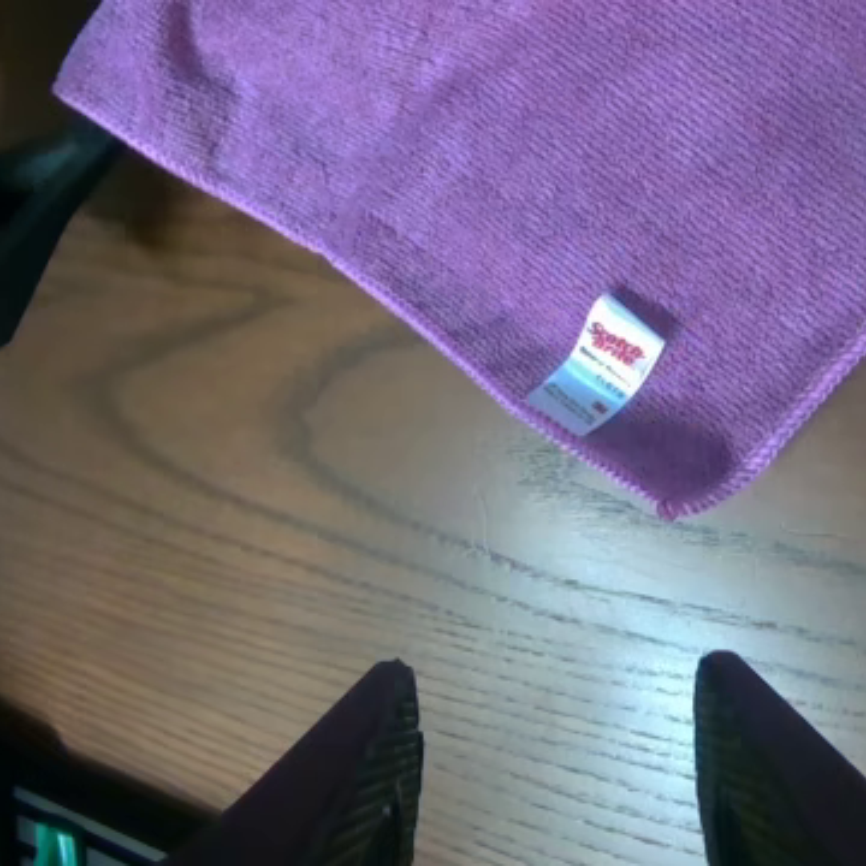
Sideways, where's the tag compared to the fingertips in cm?

1.5 centimetres right, more or less.

How far does the cloth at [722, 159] sit from the gripper fingertips in cm?

About 14.3 centimetres.

how much further forward from fingertips to the tag
Give it in cm.

12.2 centimetres forward.

